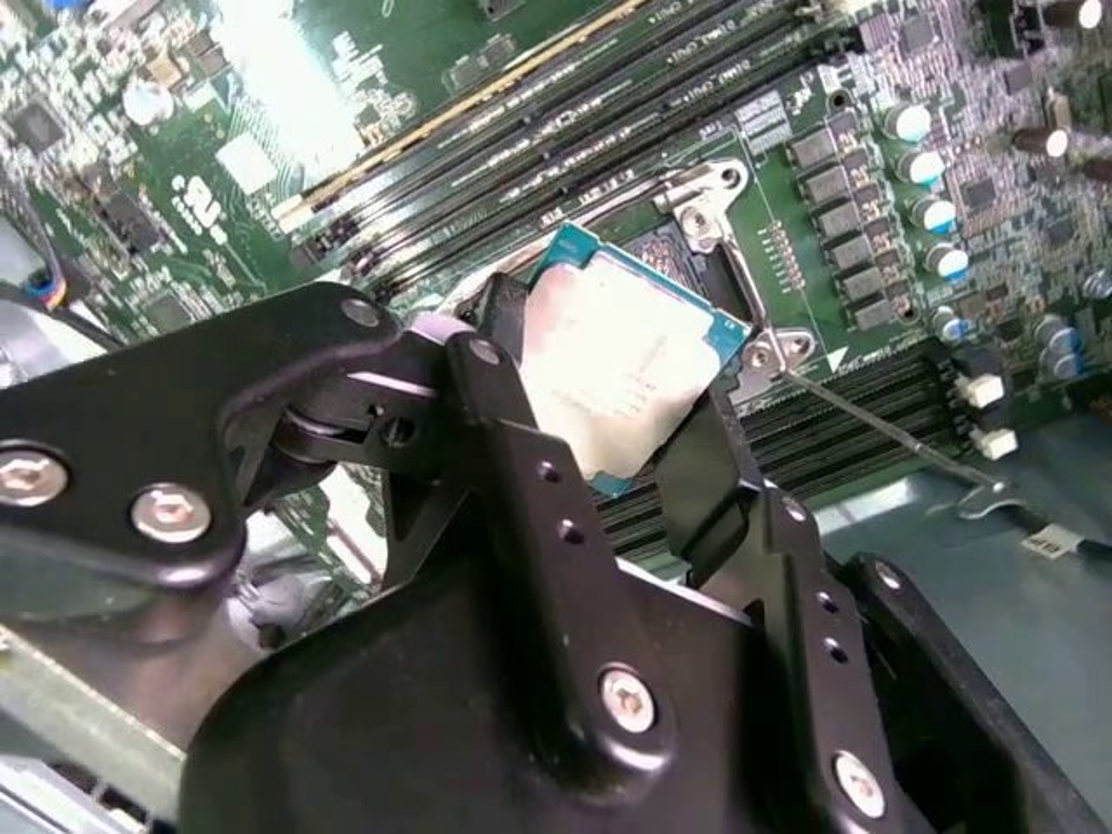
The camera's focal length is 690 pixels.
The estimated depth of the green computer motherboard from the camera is 17.6 centimeters.
